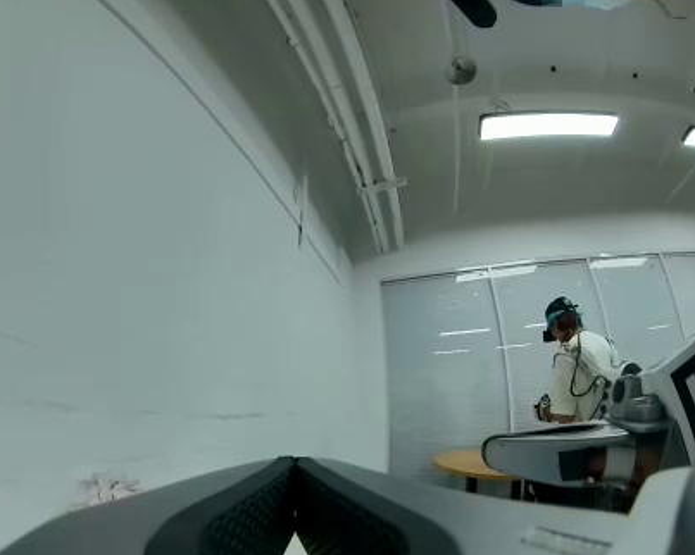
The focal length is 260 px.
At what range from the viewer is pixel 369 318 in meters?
2.427

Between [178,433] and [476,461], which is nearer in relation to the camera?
[178,433]

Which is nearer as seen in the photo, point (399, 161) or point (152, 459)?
point (152, 459)

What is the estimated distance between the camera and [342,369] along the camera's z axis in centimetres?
181.6

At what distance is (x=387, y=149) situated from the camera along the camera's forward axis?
5.647 feet

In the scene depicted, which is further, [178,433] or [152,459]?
[178,433]

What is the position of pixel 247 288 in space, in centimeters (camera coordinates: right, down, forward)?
(-36.2, 3.2, 90.7)

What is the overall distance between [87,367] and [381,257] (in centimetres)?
254.8

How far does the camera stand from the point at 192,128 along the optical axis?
75.8cm

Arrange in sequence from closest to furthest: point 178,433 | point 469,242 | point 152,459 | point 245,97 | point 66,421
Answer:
1. point 66,421
2. point 152,459
3. point 178,433
4. point 245,97
5. point 469,242

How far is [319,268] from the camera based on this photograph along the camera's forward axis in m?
1.745

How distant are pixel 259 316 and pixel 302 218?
2.618 ft

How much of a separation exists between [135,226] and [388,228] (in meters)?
2.215

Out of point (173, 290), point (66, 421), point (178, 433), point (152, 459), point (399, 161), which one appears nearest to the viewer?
point (66, 421)

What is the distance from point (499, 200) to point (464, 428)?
7.311 feet

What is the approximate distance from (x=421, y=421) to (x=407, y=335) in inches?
29.68

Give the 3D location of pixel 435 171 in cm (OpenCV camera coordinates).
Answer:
(97.9, -117.7, 292.0)

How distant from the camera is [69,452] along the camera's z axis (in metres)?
0.221

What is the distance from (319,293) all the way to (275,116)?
1.181 metres

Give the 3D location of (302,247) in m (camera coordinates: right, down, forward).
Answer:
(-0.253, -0.179, 1.512)

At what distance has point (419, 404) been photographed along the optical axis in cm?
202.7

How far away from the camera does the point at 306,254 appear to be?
60.81 inches

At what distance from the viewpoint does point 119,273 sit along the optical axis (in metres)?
0.439
